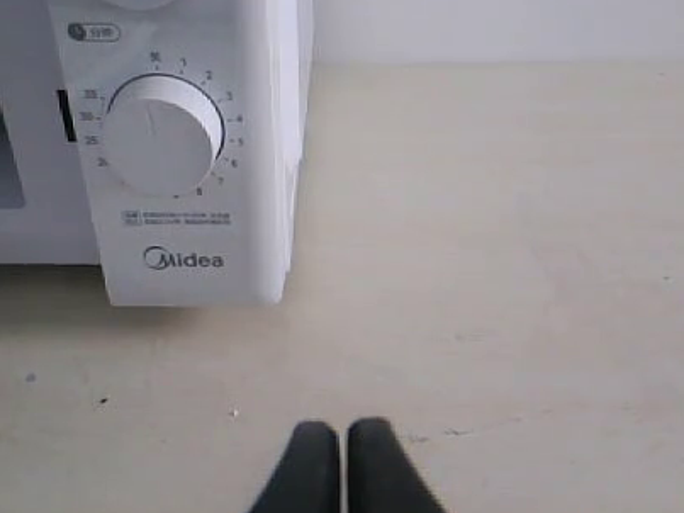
How far into the scene is point <437, 141>, counting from the camera? [centimetres] Answer: 57.3 centimeters
Who is nearer to the camera, point <180, 29> or point <50, 321>? Answer: Point <180, 29>
How much more distant than point <4, 406> is point <398, 123>? [centimetres] Answer: 22.6 centimeters
How far does point <370, 299> sit from point <180, 29>? [centimetres] Answer: 17.7 centimeters
In the actual world, point <50, 321> is how far from point <437, 141>? [centimetres] Answer: 28.3 centimeters
In this picture, how far from the camera is point <146, 316>? [centimetres] Answer: 42.1 centimeters
